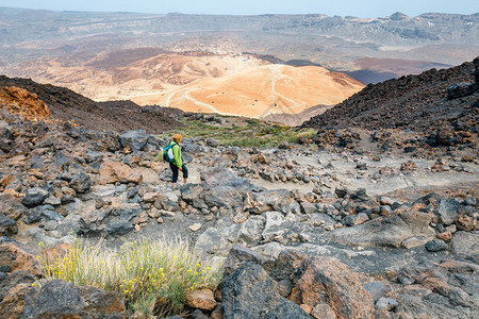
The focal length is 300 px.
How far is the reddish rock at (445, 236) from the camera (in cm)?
429.3
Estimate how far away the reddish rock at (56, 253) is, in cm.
322.1
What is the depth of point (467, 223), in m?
4.40
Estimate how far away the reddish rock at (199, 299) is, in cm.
252.7
